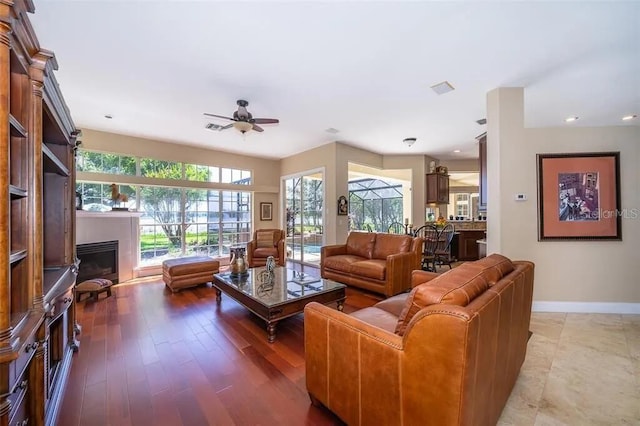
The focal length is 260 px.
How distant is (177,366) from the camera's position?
2143 millimetres

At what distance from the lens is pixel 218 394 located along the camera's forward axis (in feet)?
5.96

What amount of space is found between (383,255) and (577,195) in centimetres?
262

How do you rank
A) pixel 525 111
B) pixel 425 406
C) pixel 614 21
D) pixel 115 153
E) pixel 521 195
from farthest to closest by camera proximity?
pixel 115 153 → pixel 525 111 → pixel 521 195 → pixel 614 21 → pixel 425 406

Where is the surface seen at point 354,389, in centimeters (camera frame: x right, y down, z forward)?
(18, 94, 137)

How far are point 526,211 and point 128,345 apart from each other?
4638mm

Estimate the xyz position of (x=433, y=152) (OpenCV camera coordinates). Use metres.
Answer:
(2.92, -1.56, 6.64)

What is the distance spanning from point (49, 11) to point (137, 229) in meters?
3.92

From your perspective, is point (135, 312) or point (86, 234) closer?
point (135, 312)

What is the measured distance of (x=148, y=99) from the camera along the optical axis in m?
3.54

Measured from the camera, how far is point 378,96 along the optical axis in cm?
345

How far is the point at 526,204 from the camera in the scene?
126 inches

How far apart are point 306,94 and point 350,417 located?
11.0ft

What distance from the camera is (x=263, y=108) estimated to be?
3832mm

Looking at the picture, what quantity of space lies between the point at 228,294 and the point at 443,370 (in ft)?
9.26

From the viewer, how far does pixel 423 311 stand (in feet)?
3.56

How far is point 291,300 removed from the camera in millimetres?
2660

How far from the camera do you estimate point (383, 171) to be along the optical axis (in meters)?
7.32

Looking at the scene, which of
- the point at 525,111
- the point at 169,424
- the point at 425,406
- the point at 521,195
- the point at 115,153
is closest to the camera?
the point at 425,406

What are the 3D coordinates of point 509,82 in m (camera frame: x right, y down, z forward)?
(2.23, -1.54, 3.04)

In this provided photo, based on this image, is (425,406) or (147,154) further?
(147,154)

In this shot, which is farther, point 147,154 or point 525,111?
point 147,154

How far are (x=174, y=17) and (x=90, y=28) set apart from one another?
31.7 inches
